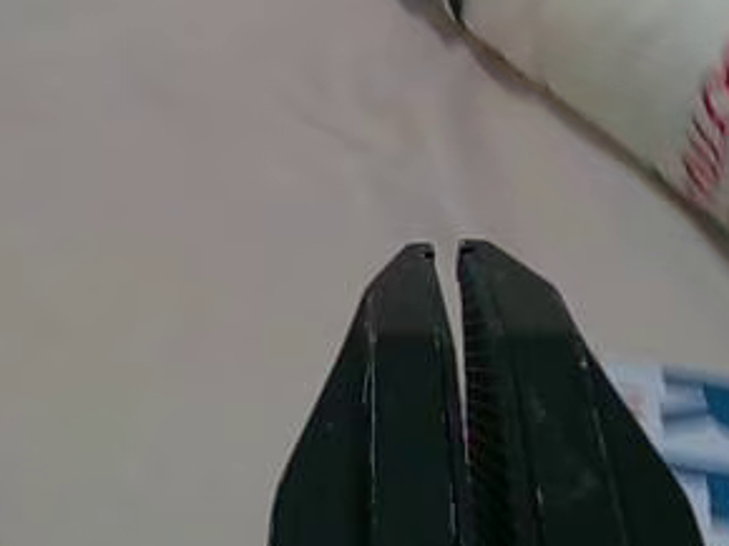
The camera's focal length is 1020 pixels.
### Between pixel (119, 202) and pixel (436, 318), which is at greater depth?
pixel (119, 202)

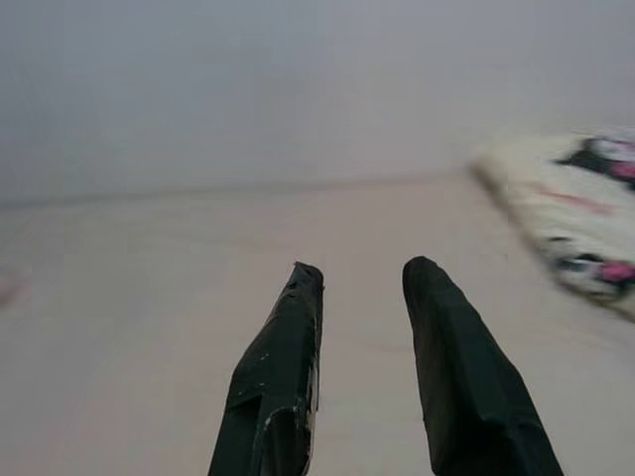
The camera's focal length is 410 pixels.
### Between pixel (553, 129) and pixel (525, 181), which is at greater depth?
pixel (553, 129)

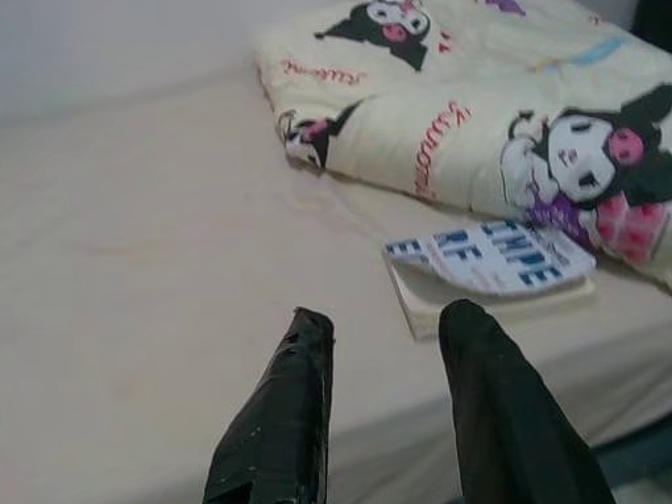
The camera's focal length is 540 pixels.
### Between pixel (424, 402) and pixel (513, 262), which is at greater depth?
pixel (513, 262)

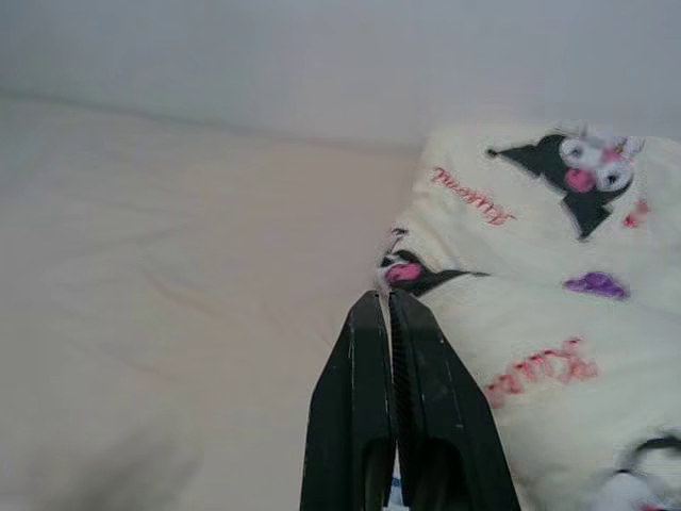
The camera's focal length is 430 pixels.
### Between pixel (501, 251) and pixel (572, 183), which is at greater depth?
pixel (572, 183)

